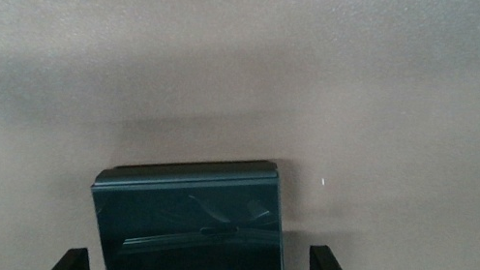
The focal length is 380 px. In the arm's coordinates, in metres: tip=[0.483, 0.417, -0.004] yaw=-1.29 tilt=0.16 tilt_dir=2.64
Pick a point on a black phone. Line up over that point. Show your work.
Black phone: at (190, 255)
Going straight down, the gripper lands at: (200, 253)
Offset right in the image ≈ -0.001 m
Offset up in the image ≈ 0.012 m
Image right, in the arm's axes = (cos(yaw), sin(yaw)) = (cos(-1.29), sin(-1.29)) = (0.277, -0.961)
Image up, in the arm's axes = (-sin(yaw), cos(yaw)) = (0.961, 0.277)
Move = offset right × image right + offset up × image up = -0.001 × (0.277, -0.961) + 0.012 × (0.961, 0.277) = (0.011, 0.004) m
Target = tip + move = (0.483, 0.417) + (0.011, 0.004) = (0.494, 0.421) m
Length of the move = √(0.011² + 0.004²) = 0.012 m
Lined up before the move (within 0.02 m)? 0.012 < 0.02, so yes
